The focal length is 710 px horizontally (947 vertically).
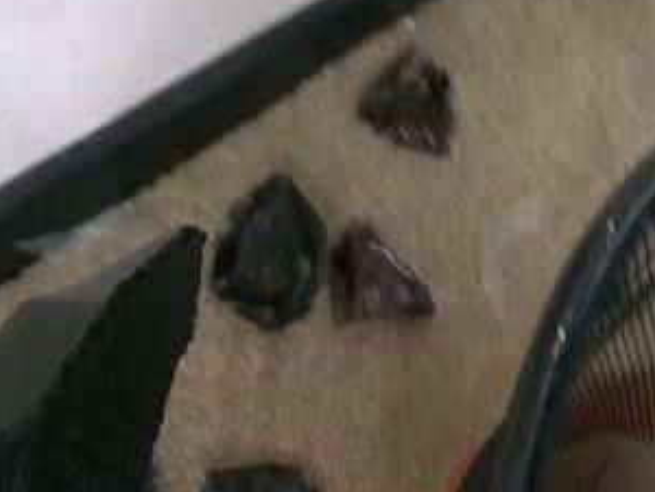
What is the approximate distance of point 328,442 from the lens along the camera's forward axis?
377 mm

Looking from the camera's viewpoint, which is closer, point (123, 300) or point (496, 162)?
point (123, 300)

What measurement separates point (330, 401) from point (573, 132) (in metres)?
0.232

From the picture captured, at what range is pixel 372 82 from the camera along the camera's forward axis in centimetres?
45.9

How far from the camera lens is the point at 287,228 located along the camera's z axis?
1.330ft

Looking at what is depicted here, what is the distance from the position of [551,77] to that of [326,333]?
0.228 m

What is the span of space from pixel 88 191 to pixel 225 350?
9.1 cm

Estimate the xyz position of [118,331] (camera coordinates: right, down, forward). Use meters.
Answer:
(-0.028, 0.009, 0.101)

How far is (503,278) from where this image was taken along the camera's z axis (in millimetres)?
433

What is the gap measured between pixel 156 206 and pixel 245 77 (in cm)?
7.2

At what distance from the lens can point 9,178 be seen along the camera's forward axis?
33.5 cm

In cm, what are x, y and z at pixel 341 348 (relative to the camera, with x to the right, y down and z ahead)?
(0.9, 4.3, 39.6)

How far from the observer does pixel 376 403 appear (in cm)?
39.0

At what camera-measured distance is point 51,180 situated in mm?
345

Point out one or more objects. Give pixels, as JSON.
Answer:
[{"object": "trash bin", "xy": [590, 274]}]

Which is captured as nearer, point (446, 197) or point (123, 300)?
point (123, 300)

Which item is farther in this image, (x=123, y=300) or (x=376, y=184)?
(x=376, y=184)

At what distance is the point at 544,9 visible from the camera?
516 millimetres
